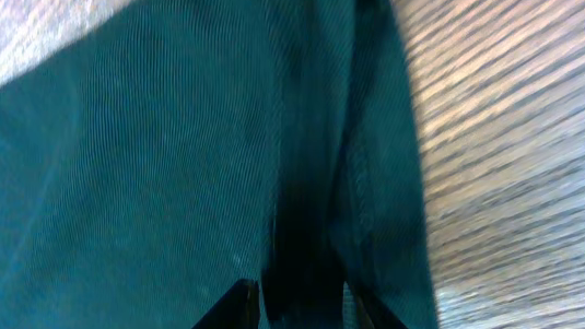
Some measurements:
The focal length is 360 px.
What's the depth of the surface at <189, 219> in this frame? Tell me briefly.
The surface at <189, 219> has a depth from the camera of 12.4 centimetres.

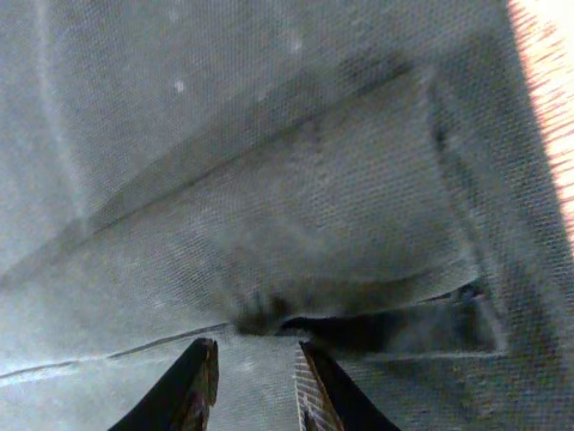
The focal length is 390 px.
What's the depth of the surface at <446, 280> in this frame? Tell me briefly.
The surface at <446, 280> has a depth from the camera of 8.4 centimetres.

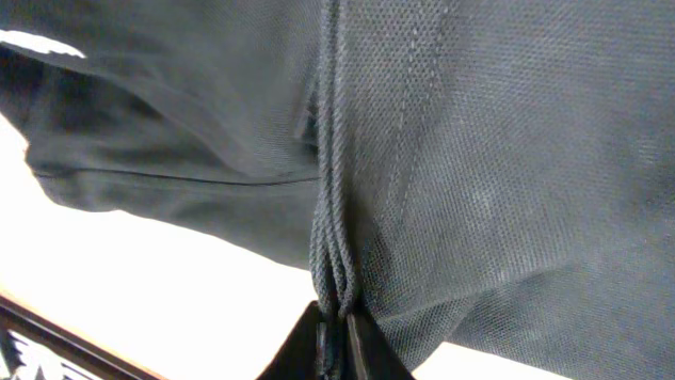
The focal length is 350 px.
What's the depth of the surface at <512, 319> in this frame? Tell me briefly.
The surface at <512, 319> has a depth from the camera of 13.6 centimetres.

